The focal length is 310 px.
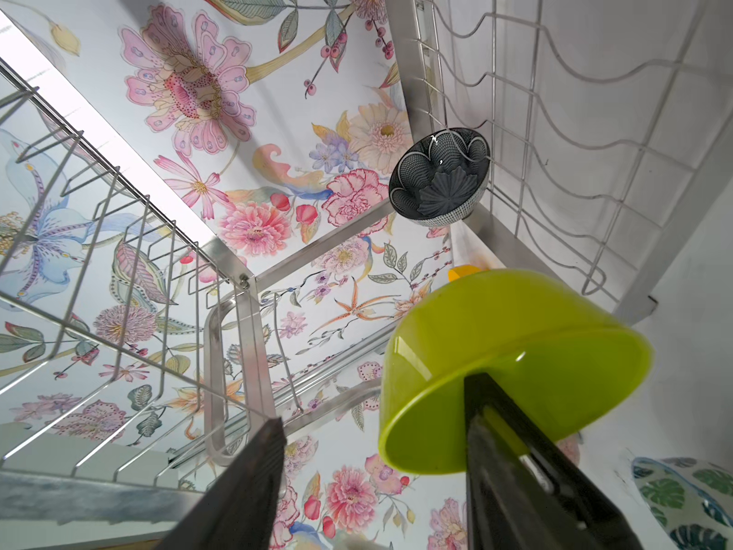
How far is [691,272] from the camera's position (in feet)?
0.680

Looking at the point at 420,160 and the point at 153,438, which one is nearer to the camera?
the point at 420,160

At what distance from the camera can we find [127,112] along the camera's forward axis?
0.354 m

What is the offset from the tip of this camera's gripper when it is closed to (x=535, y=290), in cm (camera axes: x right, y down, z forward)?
(6.2, -4.1, 1.6)

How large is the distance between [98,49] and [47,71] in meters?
0.121

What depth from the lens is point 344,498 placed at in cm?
77.3

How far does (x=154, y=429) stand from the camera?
81.4cm

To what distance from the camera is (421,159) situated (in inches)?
14.37

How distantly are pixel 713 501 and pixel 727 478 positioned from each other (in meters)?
0.030

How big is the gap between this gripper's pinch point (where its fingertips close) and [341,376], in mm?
857

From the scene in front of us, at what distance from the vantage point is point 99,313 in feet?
1.717

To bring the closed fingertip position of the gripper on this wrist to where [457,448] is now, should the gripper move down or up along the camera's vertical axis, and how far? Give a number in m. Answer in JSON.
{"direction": "down", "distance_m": 0.043}

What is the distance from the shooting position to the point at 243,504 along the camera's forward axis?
67 mm

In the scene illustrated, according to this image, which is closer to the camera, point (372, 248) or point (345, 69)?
point (345, 69)

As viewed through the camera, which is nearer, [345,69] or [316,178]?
[345,69]

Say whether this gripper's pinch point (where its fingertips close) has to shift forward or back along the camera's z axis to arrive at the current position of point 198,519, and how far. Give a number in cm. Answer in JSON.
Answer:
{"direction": "back", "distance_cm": 3.5}

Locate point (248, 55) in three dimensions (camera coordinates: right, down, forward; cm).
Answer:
(-14.2, -24.8, 36.1)

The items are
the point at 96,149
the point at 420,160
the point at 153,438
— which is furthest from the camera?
the point at 153,438

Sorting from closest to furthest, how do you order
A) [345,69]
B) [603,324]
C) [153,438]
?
[603,324] < [345,69] < [153,438]

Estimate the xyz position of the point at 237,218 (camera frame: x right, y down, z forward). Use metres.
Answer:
(-0.212, -0.088, 0.506)

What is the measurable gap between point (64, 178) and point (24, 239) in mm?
103

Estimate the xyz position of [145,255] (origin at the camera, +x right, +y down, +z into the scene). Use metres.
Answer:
(-0.344, -0.030, 0.485)

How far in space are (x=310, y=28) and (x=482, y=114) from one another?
24.5 centimetres

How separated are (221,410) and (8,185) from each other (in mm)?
351

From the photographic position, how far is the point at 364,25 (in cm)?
37.9

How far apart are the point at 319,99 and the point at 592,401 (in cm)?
43.5

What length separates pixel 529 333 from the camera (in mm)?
99
